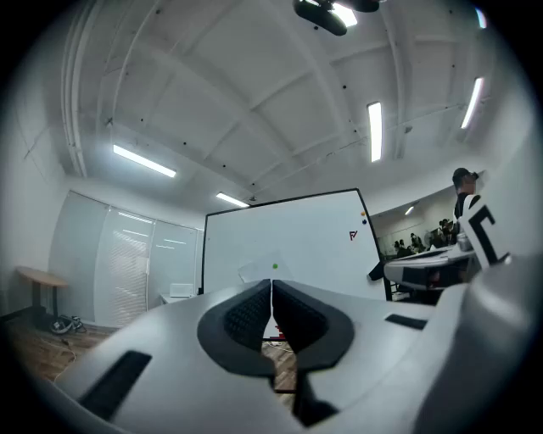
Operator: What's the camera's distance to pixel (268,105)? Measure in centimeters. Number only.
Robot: 196.7
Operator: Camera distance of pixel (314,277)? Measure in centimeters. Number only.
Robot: 69.3
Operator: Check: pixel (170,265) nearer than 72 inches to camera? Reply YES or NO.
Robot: NO
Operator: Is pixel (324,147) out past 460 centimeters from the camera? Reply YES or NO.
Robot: NO
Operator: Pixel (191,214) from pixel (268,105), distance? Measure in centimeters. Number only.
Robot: 332.6
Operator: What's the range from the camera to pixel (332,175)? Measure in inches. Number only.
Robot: 152.3
